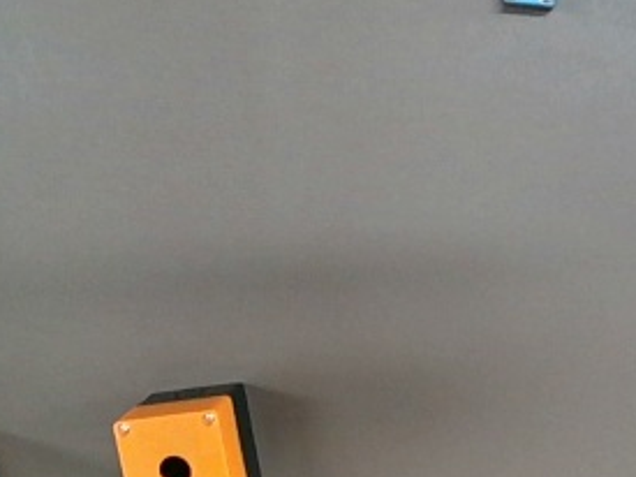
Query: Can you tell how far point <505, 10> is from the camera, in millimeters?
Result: 589 mm.
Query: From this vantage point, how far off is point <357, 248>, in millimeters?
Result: 634 mm.
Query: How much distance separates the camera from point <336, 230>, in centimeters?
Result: 64 cm.
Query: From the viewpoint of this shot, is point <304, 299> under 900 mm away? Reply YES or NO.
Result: YES.
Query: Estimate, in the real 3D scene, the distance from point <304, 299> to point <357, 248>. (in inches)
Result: 2 in.
